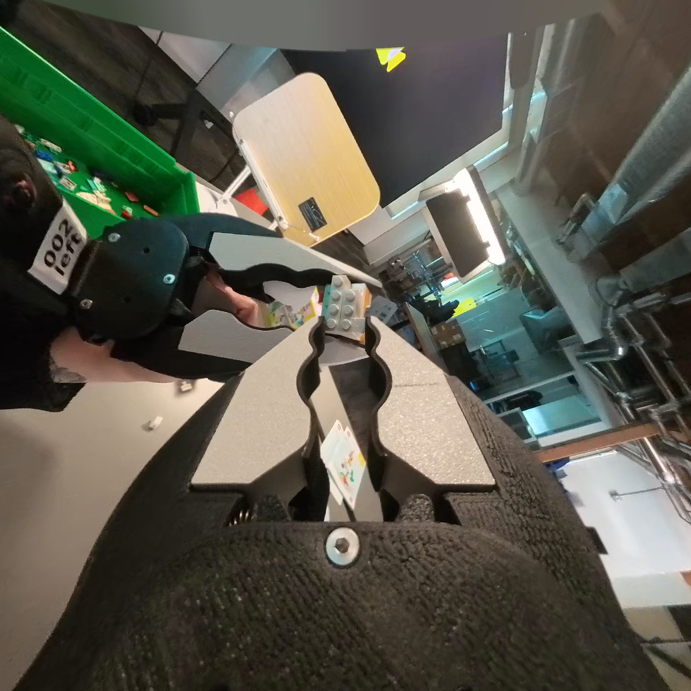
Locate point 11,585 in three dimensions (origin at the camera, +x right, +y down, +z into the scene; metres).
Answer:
(-0.280, 0.200, 0.243)

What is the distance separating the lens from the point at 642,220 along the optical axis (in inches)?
126.81

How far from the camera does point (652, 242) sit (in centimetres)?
324.5

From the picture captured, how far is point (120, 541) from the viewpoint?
55 millimetres

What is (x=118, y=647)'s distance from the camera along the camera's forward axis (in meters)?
0.040

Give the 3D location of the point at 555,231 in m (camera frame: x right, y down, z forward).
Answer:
(3.249, -1.765, 4.493)

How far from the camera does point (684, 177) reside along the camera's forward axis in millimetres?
2139

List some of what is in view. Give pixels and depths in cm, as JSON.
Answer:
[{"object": "green bin", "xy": [111, 123], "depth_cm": 44.0}, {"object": "instruction booklet", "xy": [344, 463], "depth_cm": 73.3}, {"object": "white table", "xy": [75, 466], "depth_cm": 30.8}]

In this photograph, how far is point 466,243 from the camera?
2.005ft

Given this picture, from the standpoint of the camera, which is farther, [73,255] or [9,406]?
[9,406]

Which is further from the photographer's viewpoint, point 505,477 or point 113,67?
point 113,67

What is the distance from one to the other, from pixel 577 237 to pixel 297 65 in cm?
408.6

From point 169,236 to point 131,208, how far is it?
0.485m

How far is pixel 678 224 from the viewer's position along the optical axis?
293.2 centimetres

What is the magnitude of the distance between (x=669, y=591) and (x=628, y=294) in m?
5.027

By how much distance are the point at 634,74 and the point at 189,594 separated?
433.3cm

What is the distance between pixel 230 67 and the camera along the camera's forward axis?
87.80 inches

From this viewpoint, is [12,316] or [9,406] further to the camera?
[9,406]
